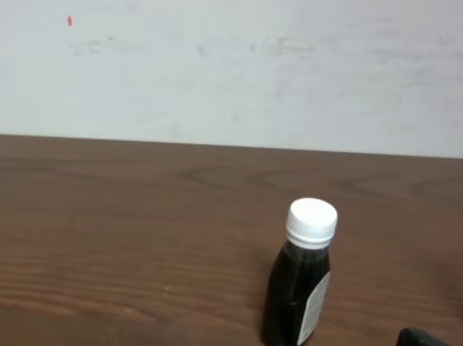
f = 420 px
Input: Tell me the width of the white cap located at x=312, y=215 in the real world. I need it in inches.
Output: about 1.1 inches
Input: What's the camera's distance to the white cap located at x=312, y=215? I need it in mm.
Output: about 256 millimetres
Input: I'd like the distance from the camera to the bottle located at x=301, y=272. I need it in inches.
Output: about 10.5 inches
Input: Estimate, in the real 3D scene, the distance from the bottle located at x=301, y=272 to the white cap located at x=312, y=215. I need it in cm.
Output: about 3.9 centimetres
